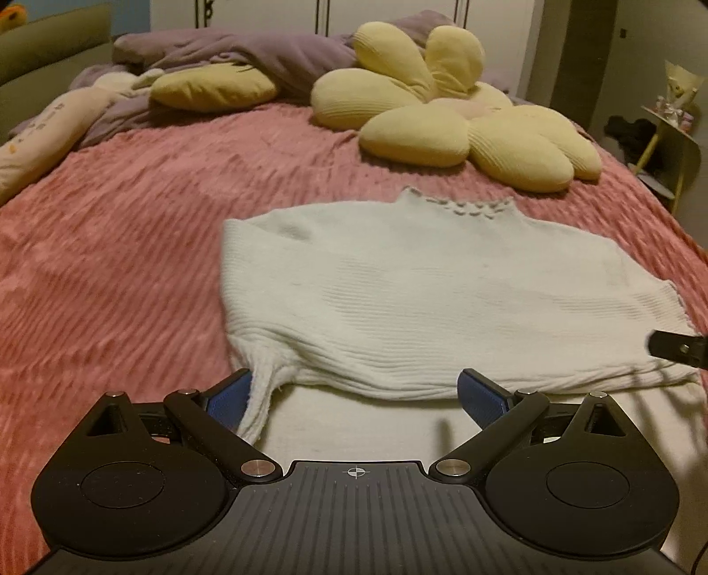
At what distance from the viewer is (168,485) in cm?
5.0

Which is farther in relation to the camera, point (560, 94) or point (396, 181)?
point (560, 94)

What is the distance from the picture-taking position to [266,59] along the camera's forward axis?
56.3cm

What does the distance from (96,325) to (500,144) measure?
49.5 cm

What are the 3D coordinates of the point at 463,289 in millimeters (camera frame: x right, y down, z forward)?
(82, -2, 242)

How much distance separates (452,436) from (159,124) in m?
0.767

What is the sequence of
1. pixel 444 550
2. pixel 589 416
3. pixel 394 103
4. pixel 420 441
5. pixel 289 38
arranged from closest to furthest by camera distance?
pixel 444 550
pixel 589 416
pixel 420 441
pixel 394 103
pixel 289 38

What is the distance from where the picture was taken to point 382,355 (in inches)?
7.69

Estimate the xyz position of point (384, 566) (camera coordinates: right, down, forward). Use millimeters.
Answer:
(5, 42, 38)

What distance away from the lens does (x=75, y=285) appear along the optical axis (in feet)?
0.767

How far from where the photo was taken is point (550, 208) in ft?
1.173

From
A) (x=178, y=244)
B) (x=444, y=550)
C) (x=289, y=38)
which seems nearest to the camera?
(x=444, y=550)

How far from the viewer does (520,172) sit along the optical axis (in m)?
0.368

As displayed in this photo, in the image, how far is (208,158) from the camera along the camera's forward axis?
16.37 inches

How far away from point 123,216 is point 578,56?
395.2cm

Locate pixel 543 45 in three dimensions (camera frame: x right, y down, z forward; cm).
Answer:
(210.4, -274.2, 245.6)

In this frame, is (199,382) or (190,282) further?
(190,282)

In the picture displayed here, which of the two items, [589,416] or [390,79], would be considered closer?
[589,416]

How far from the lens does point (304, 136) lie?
0.476 metres

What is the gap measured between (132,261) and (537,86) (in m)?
4.183

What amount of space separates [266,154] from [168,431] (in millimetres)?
423

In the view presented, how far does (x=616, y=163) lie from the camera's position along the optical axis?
22.91 inches

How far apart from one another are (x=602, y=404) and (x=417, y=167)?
380mm
